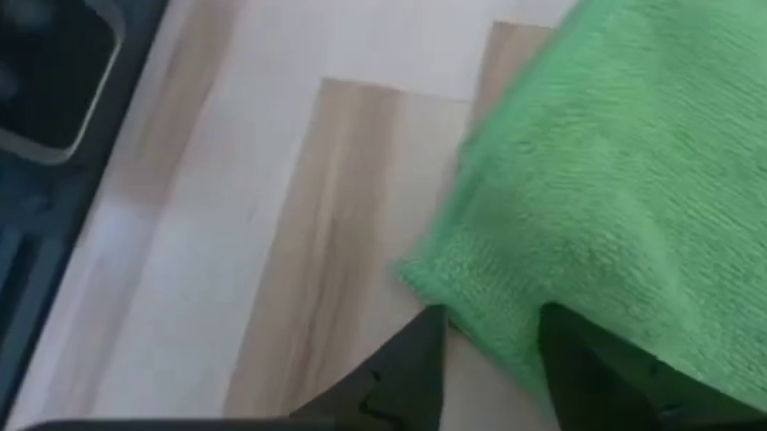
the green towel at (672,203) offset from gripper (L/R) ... Right 42 millimetres
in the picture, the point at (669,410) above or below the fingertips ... Below
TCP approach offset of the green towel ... 8 millimetres
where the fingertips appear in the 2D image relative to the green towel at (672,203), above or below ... Below
